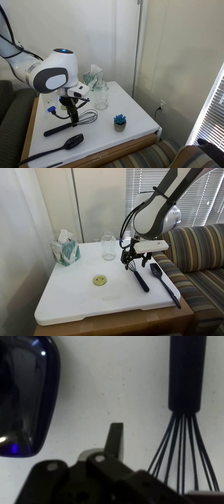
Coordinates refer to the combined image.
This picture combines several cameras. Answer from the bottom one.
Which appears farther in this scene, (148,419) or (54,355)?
(148,419)

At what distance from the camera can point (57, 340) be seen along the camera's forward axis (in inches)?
7.20

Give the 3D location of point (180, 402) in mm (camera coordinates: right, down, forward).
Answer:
(46, -12, 174)

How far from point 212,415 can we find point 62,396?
11.4 centimetres

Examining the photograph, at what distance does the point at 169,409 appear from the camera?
0.20 meters

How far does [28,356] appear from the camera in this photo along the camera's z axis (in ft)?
0.53

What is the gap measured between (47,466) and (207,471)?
0.15 m

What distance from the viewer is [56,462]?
4.51 inches

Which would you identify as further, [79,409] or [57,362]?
[79,409]

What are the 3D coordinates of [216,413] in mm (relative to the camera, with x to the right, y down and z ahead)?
(80, -5, 198)

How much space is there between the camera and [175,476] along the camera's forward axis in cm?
22.3

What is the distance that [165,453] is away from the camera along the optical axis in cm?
21.5

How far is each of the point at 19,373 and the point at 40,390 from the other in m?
0.01

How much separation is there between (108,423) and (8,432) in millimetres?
69

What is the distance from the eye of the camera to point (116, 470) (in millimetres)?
109

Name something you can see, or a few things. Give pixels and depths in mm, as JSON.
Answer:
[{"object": "spoon", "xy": [12, 391], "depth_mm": 166}, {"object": "whisk", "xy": [190, 344], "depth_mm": 160}]

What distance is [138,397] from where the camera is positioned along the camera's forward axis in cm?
19.7

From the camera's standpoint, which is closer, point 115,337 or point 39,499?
point 39,499
